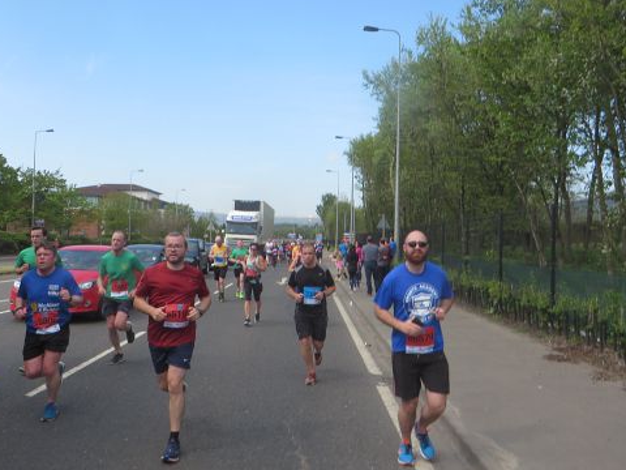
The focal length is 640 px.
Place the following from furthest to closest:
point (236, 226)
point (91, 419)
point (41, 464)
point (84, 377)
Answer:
point (236, 226), point (84, 377), point (91, 419), point (41, 464)

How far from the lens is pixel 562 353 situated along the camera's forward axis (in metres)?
8.88

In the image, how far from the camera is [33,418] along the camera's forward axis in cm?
588

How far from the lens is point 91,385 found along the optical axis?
722cm

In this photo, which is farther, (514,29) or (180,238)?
(514,29)

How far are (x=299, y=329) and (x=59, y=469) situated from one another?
3461 mm

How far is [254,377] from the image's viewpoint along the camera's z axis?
7.84 meters

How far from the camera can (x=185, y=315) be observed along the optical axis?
5.13 metres

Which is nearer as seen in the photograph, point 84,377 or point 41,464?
point 41,464

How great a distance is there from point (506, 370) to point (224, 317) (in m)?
7.46

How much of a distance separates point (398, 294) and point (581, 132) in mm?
13894

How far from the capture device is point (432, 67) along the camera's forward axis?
22.6 meters

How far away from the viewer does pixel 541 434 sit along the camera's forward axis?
208 inches

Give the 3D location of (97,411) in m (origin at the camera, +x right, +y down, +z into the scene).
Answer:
(-2.08, 1.70, 6.12)

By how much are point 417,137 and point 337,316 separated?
1653cm

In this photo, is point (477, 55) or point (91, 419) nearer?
point (91, 419)

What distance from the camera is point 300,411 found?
630cm

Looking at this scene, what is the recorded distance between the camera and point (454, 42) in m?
19.3

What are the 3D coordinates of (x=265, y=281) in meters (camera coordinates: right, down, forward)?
(-2.07, 2.01, 27.66)

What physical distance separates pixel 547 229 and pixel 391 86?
19.8 m

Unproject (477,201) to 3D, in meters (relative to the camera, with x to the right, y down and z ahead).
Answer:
(6.40, -1.29, 24.68)

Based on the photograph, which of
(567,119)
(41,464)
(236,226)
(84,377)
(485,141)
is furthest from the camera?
(236,226)

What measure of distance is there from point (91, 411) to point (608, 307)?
21.0 ft
